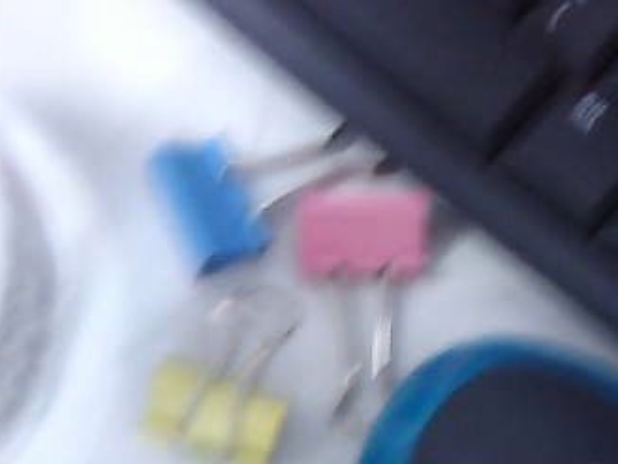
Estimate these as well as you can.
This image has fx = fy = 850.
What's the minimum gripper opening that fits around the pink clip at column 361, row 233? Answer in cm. 1.7
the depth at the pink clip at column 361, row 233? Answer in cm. 17.1
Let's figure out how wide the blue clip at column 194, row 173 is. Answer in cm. 1.6
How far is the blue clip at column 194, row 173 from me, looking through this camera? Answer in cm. 17.0
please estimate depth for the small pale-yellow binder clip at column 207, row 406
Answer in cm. 16.3
